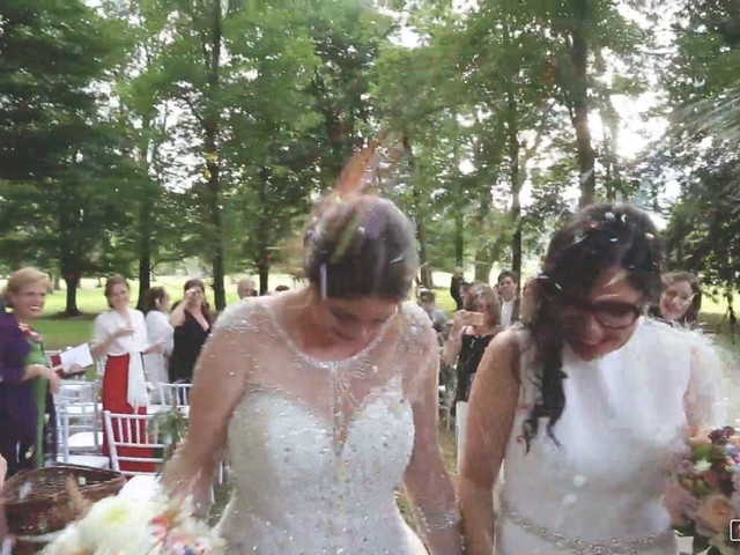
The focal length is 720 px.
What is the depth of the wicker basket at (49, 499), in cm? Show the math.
Endpoints: (2, 506), (123, 483)
Actual size ≈ 36.6 cm
Size in the image = √((123 - 2)² + (506 - 483)²) = 123 px
Distance from the camera = focal length · actual size / size in the image = 720 · 36.6 / 123 = 214.2 cm
